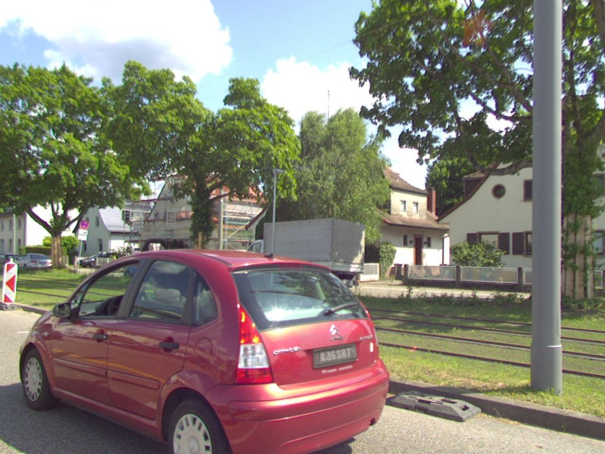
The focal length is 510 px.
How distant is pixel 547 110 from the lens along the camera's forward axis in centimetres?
528

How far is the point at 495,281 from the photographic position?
2267 cm

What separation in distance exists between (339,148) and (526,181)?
10.4m

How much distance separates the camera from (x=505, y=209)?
2840 centimetres

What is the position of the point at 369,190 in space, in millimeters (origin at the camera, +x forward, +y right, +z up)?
(29010, 3837, 2026)

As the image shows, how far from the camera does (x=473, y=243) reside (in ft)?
84.3

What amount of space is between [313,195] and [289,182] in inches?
238

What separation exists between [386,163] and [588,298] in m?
19.2

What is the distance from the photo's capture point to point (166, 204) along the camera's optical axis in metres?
50.8

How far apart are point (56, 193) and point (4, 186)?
205 inches

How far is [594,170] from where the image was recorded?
1366 centimetres

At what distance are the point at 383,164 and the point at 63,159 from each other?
2073 centimetres

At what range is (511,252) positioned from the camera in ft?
92.0

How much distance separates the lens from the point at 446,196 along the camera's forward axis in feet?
155

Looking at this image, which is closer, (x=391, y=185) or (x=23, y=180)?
(x=391, y=185)

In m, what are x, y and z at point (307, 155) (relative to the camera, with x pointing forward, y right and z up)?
(32.46, 0.28, 4.40)

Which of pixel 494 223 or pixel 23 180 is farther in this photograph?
pixel 23 180

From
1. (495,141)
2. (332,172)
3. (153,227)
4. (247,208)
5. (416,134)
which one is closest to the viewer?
(495,141)

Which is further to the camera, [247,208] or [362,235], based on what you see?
[247,208]

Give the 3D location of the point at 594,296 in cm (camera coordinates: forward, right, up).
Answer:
(1322, 758, -178)

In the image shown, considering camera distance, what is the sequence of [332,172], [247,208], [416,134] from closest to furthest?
[416,134] → [332,172] → [247,208]

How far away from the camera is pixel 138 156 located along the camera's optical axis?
22691 mm

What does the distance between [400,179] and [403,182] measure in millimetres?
415
